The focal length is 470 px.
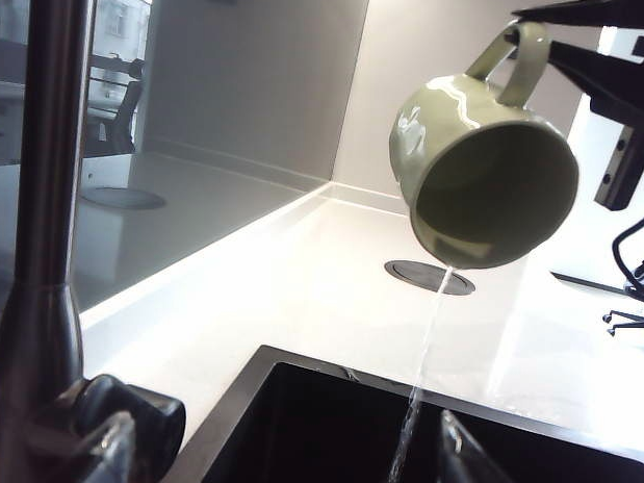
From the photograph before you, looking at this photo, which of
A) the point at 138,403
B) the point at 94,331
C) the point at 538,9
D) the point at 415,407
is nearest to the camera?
the point at 138,403

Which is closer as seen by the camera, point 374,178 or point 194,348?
point 194,348

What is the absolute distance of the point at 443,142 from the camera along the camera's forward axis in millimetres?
243

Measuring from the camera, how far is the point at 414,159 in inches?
10.31

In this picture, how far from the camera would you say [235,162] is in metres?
0.659

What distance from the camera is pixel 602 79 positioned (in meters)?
0.245

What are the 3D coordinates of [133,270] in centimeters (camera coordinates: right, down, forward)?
(-18.5, 2.8, 46.8)

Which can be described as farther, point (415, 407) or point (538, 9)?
point (415, 407)

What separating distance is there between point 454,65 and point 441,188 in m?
1.075

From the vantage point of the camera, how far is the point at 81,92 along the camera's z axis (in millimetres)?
206

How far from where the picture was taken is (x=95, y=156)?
1.229ft

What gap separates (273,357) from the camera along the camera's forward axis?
1.550 ft

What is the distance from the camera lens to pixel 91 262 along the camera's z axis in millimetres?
399

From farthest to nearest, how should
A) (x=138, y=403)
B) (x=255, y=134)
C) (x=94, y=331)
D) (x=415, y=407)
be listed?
(x=255, y=134), (x=415, y=407), (x=94, y=331), (x=138, y=403)

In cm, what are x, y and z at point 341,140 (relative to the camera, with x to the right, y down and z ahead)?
(5.7, -29.2, 135.8)

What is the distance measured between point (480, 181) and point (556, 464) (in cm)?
29.7

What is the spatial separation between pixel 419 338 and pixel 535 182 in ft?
1.169

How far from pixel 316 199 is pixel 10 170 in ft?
3.095

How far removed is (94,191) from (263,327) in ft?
0.785

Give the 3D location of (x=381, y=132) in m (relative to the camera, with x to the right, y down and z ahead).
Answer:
(0.168, -0.307, 1.331)

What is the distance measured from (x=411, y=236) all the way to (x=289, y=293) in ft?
1.899

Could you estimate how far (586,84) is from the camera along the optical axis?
0.247m
